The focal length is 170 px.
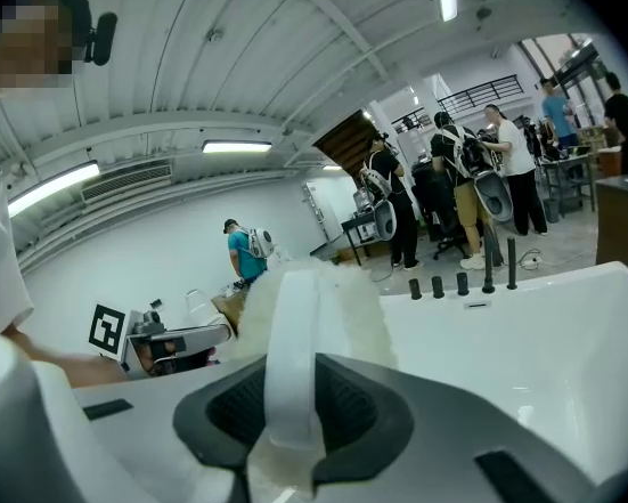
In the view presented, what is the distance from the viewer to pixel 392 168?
1818 millimetres

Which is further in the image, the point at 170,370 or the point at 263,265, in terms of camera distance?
the point at 263,265

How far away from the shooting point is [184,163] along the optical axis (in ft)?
7.066

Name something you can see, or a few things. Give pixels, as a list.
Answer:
- flat white strap (292,334)

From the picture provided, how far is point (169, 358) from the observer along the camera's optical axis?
15.1cm

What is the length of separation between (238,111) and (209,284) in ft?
8.666

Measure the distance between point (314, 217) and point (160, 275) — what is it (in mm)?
4030

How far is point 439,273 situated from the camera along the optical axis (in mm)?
1746

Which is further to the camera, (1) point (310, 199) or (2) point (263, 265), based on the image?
(1) point (310, 199)

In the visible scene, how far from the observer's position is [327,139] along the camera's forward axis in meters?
3.549

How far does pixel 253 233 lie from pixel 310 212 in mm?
3032

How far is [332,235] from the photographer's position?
5.423 meters

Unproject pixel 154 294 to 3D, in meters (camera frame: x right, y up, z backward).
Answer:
(-2.329, -0.592, -1.871)

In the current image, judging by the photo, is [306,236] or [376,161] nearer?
[376,161]

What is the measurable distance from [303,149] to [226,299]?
10.818 ft

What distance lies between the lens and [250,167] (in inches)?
136.01

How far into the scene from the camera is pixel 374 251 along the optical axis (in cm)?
322.7

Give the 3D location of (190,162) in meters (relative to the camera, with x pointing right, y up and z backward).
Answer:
(-1.932, 1.482, -2.243)
